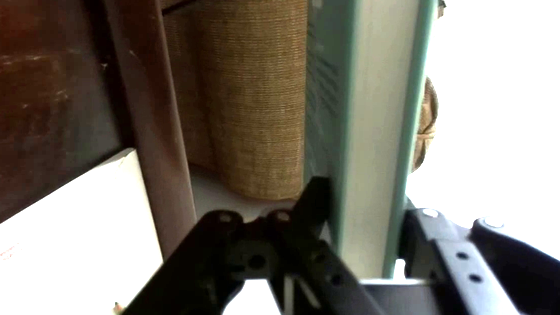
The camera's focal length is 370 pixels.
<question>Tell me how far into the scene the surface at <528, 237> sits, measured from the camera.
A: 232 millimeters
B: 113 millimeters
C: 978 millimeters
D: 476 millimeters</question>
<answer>B: 113 millimeters</answer>
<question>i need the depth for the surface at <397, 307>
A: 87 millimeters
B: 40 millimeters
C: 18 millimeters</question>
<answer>A: 87 millimeters</answer>
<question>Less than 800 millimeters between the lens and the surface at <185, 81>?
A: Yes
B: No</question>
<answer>A: Yes</answer>
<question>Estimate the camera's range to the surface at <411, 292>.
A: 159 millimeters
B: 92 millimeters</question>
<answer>B: 92 millimeters</answer>
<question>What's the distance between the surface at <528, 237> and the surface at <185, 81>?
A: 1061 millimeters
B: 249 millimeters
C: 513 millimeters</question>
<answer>C: 513 millimeters</answer>
